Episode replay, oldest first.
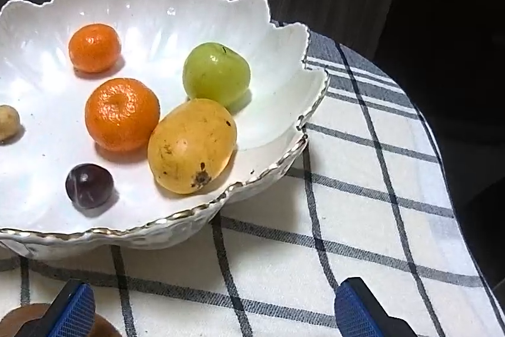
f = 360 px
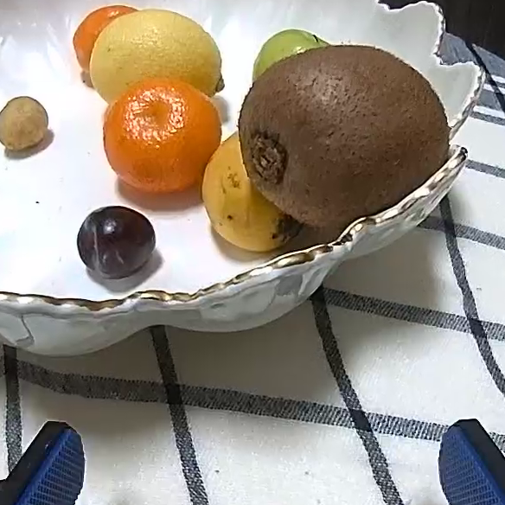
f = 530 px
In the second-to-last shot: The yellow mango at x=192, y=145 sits 19 centimetres from the camera.
